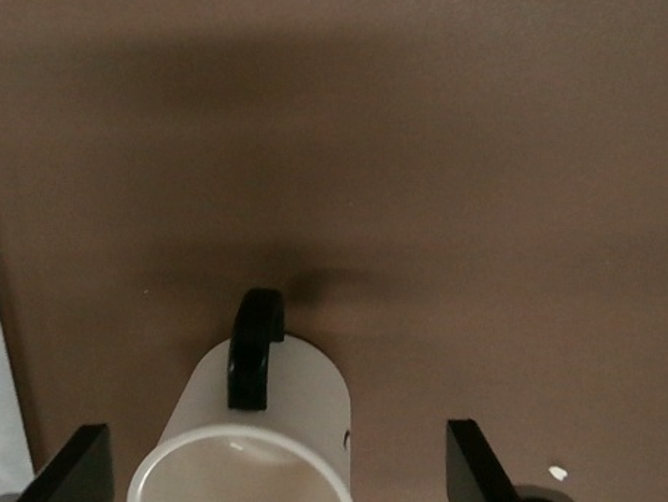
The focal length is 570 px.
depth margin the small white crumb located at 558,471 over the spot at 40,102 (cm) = 6
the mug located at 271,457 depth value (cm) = 33
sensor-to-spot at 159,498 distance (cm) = 26
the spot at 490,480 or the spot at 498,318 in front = spot at 490,480
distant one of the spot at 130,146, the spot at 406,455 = spot at 406,455
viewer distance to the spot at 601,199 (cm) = 27
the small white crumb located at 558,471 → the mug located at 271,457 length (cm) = 16
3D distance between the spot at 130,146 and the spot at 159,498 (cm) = 16
